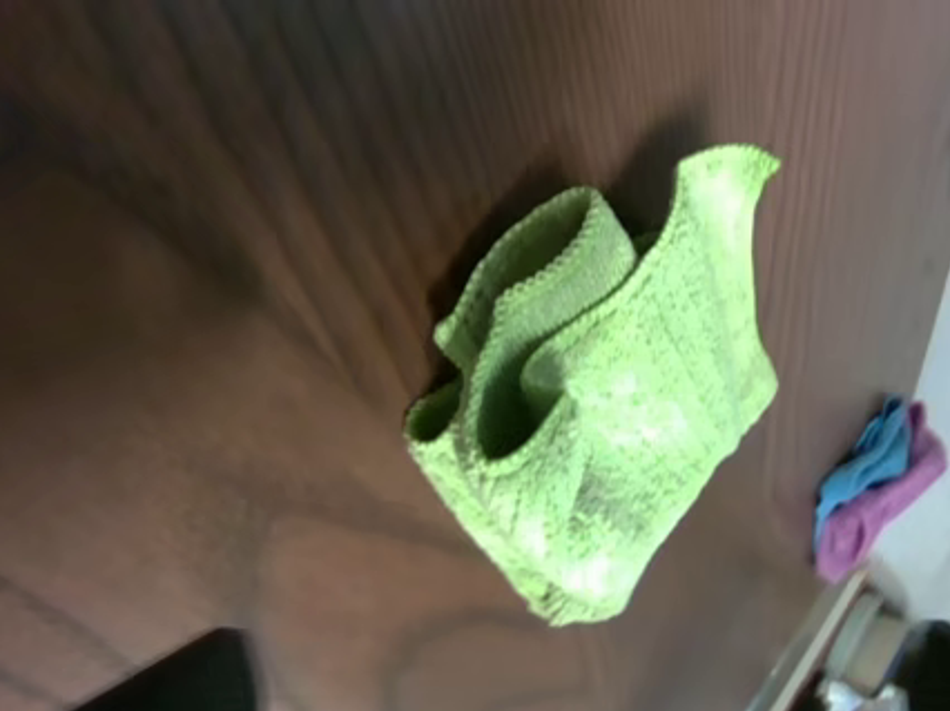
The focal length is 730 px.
What lateral correction lines the TCP up with the lime-green cloth @ [609, 397]?
12 millimeters to the right
what is distance of the lime-green cloth @ [609, 397] to the camera
194 millimeters
